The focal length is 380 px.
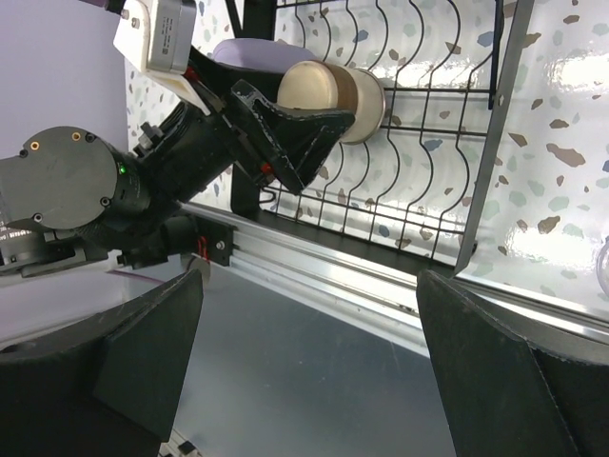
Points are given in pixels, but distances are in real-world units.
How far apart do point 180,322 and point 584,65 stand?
34.8cm

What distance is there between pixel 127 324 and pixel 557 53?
0.36 m

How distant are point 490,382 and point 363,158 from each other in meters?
0.36

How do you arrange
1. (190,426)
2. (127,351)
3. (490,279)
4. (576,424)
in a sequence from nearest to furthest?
(576,424), (127,351), (490,279), (190,426)

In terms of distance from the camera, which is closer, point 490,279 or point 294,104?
point 294,104

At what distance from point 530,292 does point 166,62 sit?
347mm

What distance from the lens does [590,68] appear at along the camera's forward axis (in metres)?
0.29

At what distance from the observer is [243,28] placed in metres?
0.41

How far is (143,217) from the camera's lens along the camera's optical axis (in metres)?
0.27

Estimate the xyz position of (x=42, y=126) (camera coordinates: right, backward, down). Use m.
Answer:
(-0.495, -0.679, -0.198)

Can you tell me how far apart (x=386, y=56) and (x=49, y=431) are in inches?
16.27

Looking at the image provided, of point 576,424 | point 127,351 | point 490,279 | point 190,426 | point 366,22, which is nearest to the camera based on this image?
point 576,424

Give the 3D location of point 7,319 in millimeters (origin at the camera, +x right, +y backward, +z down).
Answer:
(-584, -708, 163)

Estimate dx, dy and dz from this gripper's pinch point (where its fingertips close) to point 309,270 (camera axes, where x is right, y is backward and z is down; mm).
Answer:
(-2, -350, 31)

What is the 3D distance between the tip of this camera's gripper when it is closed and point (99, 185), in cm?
14.5

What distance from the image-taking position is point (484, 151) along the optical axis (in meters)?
0.29

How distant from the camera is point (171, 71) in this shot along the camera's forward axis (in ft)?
0.72

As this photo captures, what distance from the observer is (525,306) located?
0.34 m

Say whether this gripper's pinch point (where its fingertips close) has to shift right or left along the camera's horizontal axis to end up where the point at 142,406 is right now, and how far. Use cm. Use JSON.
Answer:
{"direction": "left", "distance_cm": 4.3}

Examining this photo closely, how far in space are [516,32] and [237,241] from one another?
43.8 cm

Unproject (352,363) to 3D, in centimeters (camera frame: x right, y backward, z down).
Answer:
(5.2, -47.6, 16.4)

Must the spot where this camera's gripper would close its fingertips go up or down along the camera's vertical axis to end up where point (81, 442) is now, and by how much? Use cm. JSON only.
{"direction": "down", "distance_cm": 2.3}

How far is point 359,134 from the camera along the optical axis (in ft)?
1.21

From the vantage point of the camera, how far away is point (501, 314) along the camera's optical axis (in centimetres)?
9.7

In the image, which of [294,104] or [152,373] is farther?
[294,104]

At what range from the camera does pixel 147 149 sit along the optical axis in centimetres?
27.2

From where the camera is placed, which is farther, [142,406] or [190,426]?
[190,426]
